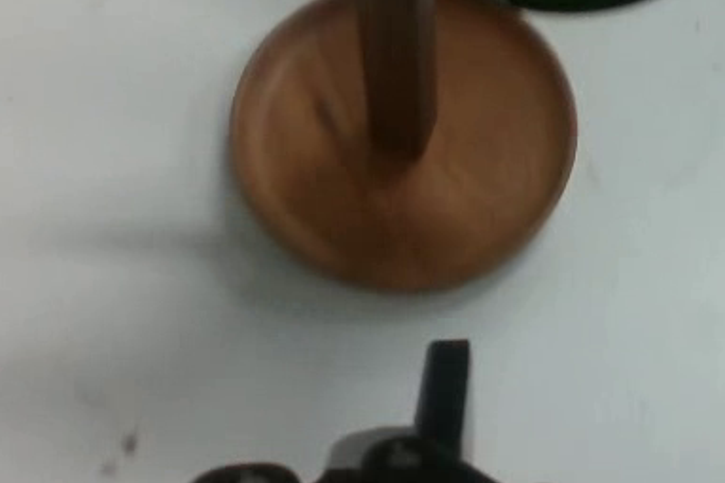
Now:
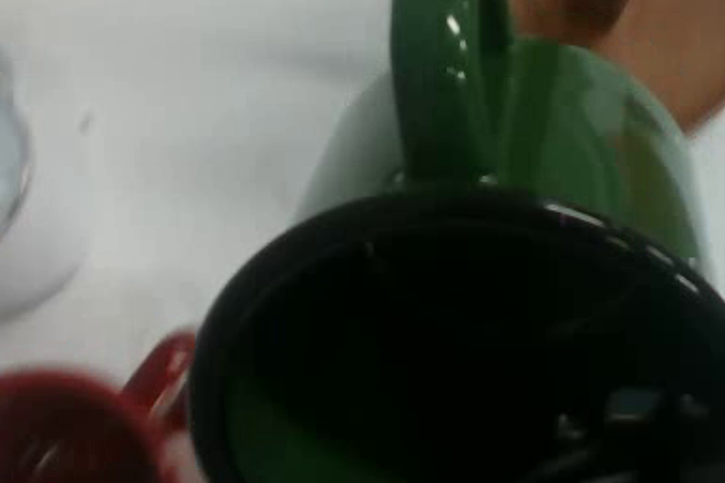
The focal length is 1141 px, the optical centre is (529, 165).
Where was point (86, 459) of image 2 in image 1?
out of view
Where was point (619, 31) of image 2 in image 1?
[429, 157]
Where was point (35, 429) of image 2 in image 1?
out of view
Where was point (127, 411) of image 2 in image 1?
out of view
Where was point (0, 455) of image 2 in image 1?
out of view
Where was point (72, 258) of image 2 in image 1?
out of view
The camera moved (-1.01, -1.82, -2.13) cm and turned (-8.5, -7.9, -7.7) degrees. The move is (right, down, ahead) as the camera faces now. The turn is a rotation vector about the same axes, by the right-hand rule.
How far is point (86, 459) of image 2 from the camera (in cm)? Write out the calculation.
In image 1: out of view, so can't triangulate
Estimated depth ~ 47.2 cm
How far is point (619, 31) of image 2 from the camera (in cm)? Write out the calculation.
In image 1: (429, 157)
Lens distortion: small
Without the rotation = (429, 157) rotated by (8.5, 7.9, 7.7) degrees = (600, -16)
Parallax in y = -16 - 31 = -47 px
Pixels from centre = -16 - 165 = -181 px
Depth = (focal length * move down - pixels from centre * move ahead) / parallax = (1141 * (-1.82) - (-181) * (-2.13)) / (-47) = (-2076.62 - 385.53) / (-47) = -2462.15 / (-47) = 52.4 cm
